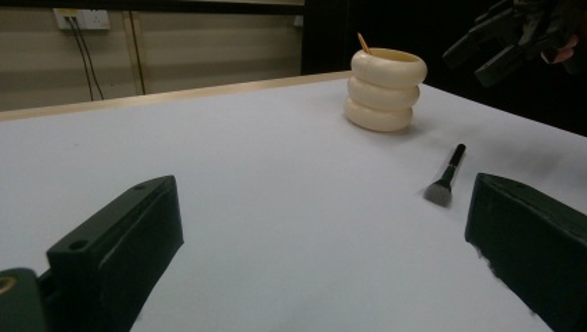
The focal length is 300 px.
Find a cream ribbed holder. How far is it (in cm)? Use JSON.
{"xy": [389, 72], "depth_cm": 37.8}
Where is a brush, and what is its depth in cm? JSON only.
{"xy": [436, 194], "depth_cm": 29.5}
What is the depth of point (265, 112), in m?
0.445
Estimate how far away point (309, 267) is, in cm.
21.6
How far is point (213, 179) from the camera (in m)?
0.294
